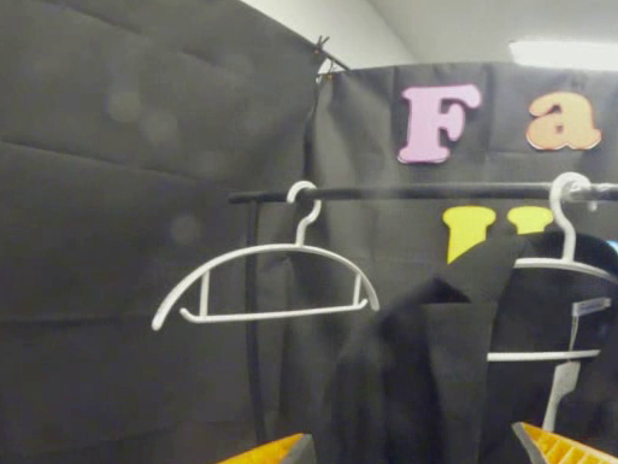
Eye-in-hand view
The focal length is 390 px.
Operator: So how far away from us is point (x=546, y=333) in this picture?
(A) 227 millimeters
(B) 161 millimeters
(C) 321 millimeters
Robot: C
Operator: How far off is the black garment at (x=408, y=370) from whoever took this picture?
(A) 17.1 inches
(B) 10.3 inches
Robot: B
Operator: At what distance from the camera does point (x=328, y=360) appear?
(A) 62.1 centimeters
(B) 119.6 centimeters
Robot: B
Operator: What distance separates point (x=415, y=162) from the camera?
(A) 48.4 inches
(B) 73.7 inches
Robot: A
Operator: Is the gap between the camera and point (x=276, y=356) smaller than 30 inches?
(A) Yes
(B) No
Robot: B
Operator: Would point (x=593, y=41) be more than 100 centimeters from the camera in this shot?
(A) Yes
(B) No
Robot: A
